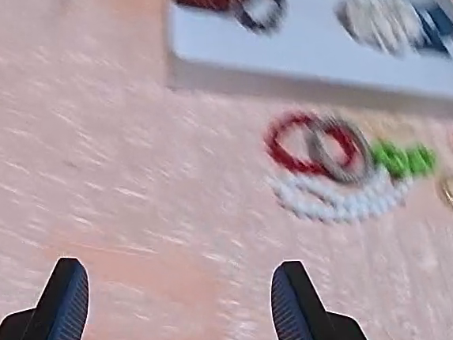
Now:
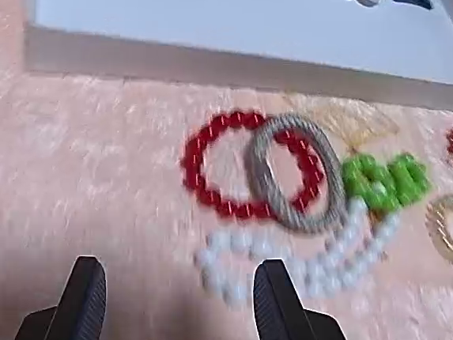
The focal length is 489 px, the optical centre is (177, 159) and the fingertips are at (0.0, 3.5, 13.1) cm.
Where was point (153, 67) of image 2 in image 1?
[248, 86]
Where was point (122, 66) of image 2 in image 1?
[228, 84]
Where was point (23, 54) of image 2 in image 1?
[166, 78]
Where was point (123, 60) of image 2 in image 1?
[229, 81]
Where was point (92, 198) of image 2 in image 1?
[212, 155]
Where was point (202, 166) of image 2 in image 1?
[279, 143]
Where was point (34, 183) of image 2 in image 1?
[176, 145]
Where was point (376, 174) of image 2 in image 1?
[395, 153]
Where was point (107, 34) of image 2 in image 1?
[220, 64]
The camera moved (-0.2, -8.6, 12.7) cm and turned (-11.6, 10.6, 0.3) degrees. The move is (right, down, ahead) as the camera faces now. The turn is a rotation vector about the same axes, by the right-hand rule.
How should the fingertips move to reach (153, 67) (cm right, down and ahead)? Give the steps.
Match in image 1: (248, 86)
Lens distortion: small
Corrected for the turn = (248, 86) rotated by (11.6, -10.6, -0.3) degrees = (157, -19)
Parallax in y = -19 - 67 = -86 px
Pixels from centre = -19 - 159 = -178 px
Depth = (focal length × move down - pixels from centre × move ahead) / parallax = (489 × (-8.6) - (-178) × 12.7) / (-86) = (-4205.4 - (-2260.6)) / (-86) = -1944.8 / (-86) = 22.6 cm
Right of the camera = (x - centre x) × depth / focal length = (153 - 177) × 22.6 / 489 = -1.1 cm
Down from the camera = (y - centre y) × depth / focal length = (67 - 159) × 22.6 / 489 = -4.3 cm
Offset = (right, down, depth) - fingertips = (-1.1, -4.3, 22.6) - (0.0, 3.5, 13.1) = (-1.1, -7.8, 9.5) cm
Would the fingertips close on that exact spot? no
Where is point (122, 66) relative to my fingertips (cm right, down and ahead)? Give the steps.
Match in image 1: (228, 84)
Lens distortion: small
Corrected for the turn = (228, 84) rotated by (11.6, -10.6, -0.3) degrees = (137, -22)
Parallax in y = -22 - 66 = -88 px
Pixels from centre = -22 - 159 = -181 px
Depth = (focal length × move down - pixels from centre × move ahead) / parallax = (489 × (-8.6) - (-181) × 12.7) / (-88) = (-4205.4 - (-2298.7)) / (-88) = -1906.7 / (-88) = 21.7 cm
Right of the camera = (x - centre x) × depth / focal length = (122 - 177) × 21.7 / 489 = -2.4 cm
Down from the camera = (y - centre y) × depth / focal length = (66 - 159) × 21.7 / 489 = -4.1 cm
Offset = (right, down, depth) - fingertips = (-2.4, -4.1, 21.7) - (0.0, 3.5, 13.1) = (-2.4, -7.6, 8.6) cm
Would the fingertips close on that exact spot? no
